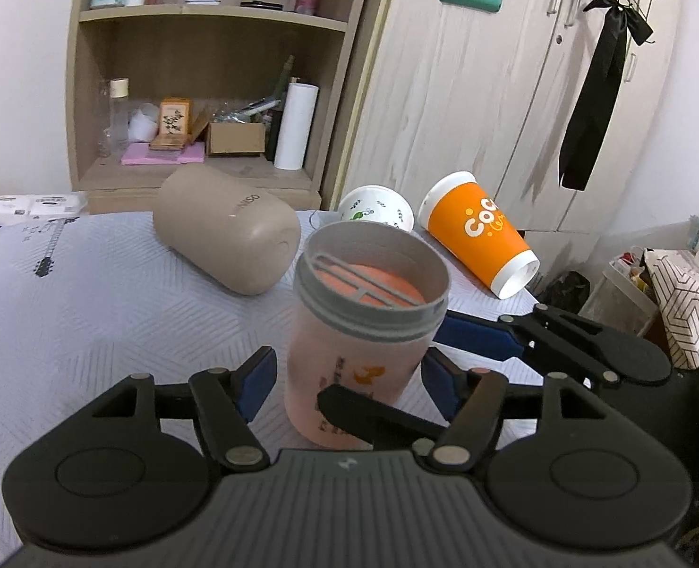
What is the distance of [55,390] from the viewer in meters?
0.150

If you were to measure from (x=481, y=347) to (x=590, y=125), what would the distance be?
2.321ft

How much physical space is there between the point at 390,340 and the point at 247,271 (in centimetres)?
14.7

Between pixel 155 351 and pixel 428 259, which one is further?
pixel 155 351

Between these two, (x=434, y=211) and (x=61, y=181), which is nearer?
(x=434, y=211)

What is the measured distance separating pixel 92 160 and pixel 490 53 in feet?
2.625

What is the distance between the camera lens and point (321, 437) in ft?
0.528

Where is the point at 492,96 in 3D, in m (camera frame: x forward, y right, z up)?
(0.579, 0.281, 0.363)

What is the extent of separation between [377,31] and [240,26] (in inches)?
14.96

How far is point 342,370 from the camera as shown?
0.128m

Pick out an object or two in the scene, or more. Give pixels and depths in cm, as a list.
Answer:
- pink cup (365, 329): 11.5 cm

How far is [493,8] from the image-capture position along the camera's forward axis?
0.440 meters

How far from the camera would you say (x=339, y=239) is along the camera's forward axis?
0.467 feet

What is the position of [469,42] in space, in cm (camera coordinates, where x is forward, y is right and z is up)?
(49.2, 21.5, 42.4)

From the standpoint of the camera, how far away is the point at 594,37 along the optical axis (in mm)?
526

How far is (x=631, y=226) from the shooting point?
1006mm

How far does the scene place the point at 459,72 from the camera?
1.739 feet

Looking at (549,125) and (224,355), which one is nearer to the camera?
(224,355)
